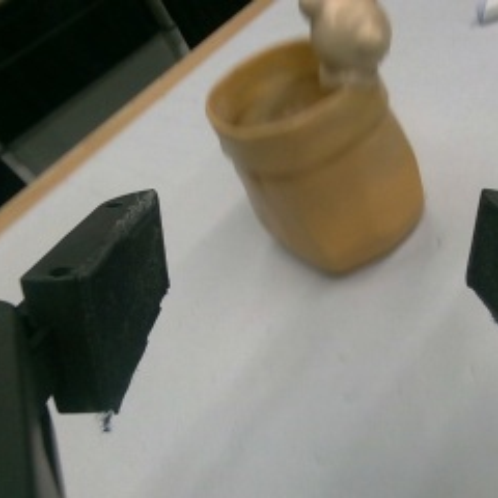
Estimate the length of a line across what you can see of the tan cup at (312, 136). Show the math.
True span ≈ 10.7 cm
Opposite edges: (270, 51), (373, 259)
Apparent span = √((373 − 270)² + (259 − 51)²) = 232 px
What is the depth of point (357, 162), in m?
0.172
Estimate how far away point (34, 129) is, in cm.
149.5
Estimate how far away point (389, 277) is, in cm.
19.6
